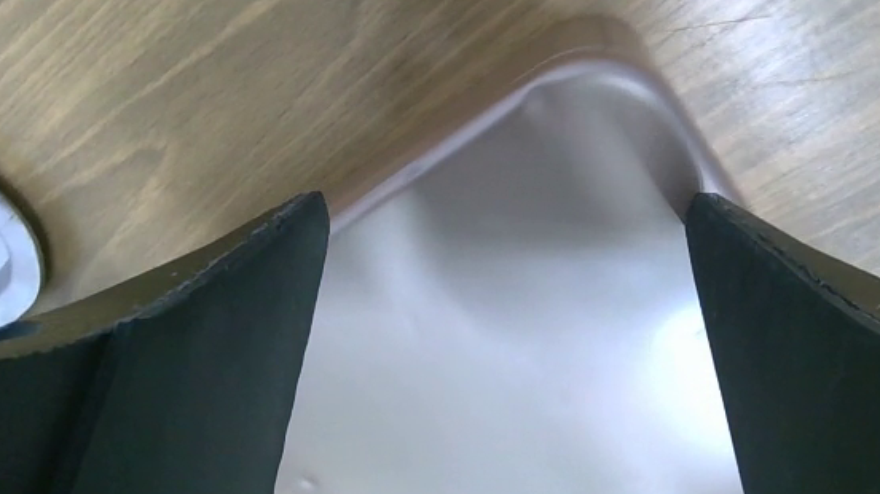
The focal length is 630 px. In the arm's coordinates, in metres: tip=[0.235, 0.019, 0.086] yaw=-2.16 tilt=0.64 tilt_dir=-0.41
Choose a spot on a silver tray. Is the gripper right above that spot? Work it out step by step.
Silver tray: pixel (507, 426)
Going straight down, the gripper lands at: (506, 264)
Gap right in the picture ≈ -0.001 m
Gap up in the picture ≈ -0.056 m
Picture right, in the arm's axes = (cos(yaw), sin(yaw)) = (cos(-2.16), sin(-2.16)) = (-0.556, -0.831)
Picture up, in the arm's axes = (-sin(yaw), cos(yaw)) = (0.831, -0.556)
Move = gap right · picture right + gap up · picture up = -0.001 · (-0.556, -0.831) + (-0.056) · (0.831, -0.556) = (-0.046, 0.032) m
Goal = tip + move = (0.235, 0.019) + (-0.046, 0.032) = (0.189, 0.051) m
Length of the move = √((-0.046)² + 0.032²) = 0.056 m
Lined up (within 0.02 m)? 0.056 ≥ 0.02, so no
